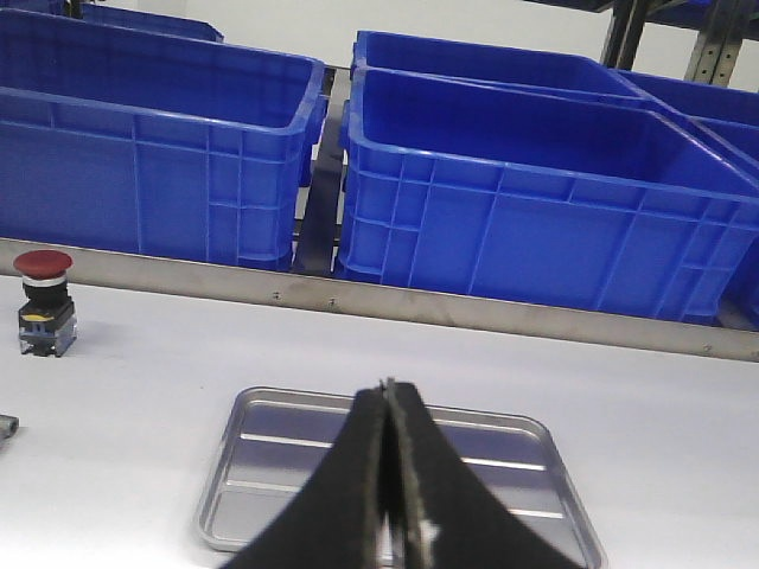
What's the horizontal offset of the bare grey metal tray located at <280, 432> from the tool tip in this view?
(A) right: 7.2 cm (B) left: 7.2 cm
B

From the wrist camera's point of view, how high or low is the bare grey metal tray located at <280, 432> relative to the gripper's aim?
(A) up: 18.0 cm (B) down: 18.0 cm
B

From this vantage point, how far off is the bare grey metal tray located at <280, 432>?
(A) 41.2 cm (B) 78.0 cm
A

